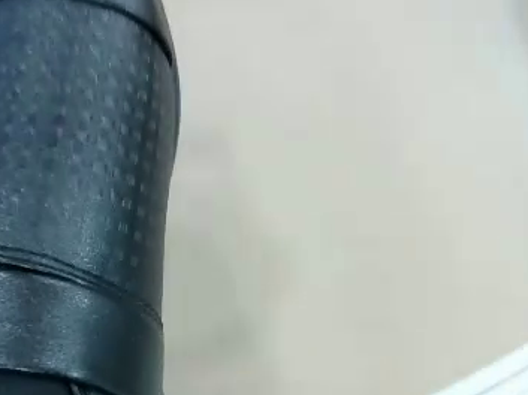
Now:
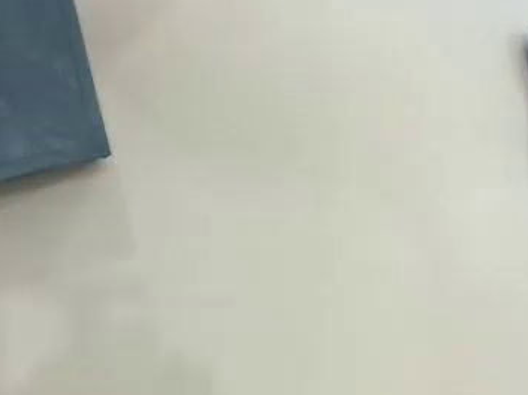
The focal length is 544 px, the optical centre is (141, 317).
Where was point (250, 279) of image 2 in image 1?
out of view
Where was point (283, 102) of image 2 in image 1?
out of view
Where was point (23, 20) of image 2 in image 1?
out of view
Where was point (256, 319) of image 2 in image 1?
out of view
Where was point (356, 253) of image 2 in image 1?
hidden
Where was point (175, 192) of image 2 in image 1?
out of view
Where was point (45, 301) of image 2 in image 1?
out of view
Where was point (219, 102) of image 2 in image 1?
out of view
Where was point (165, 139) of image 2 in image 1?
out of view
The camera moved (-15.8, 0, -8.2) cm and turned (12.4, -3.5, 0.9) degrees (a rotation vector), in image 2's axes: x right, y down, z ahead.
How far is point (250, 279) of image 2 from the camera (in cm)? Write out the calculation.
Match in image 1: out of view, so can't triangulate
Depth: about 40.6 cm
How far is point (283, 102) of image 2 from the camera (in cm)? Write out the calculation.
Match in image 1: out of view, so can't triangulate
Depth: about 40.8 cm
